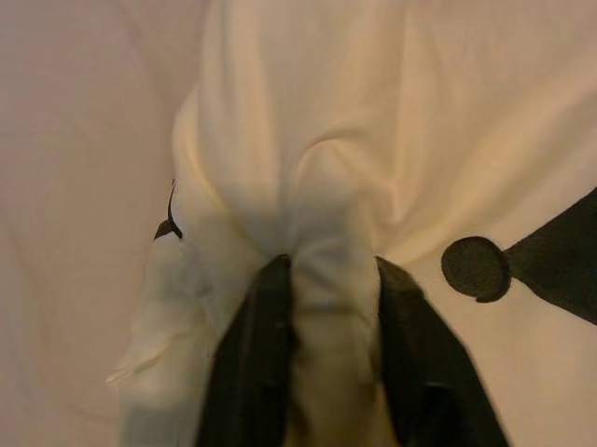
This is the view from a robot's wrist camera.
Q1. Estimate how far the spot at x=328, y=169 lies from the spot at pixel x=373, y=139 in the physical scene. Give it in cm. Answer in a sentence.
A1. Going straight from the spot at pixel x=373, y=139 to the spot at x=328, y=169 covers 1.8cm.

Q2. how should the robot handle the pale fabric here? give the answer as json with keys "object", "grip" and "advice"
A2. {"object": "pale fabric with black shapes", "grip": "gentle pinch on a fold", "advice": "move slowly and avoid yanking so it doesn't slip or snag"}

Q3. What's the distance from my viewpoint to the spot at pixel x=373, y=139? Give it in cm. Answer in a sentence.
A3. From where the picture was taken, the spot at pixel x=373, y=139 is about 10.2cm away.

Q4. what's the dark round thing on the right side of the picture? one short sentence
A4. it's a black circle that's part of the pattern on the pale fabric.

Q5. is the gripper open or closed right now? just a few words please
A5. partly open, pinching fabric

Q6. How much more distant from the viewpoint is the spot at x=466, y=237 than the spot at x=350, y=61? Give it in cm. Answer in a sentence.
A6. The spot at x=466, y=237 is more remote from the camera than the spot at x=350, y=61 by 2.2cm.

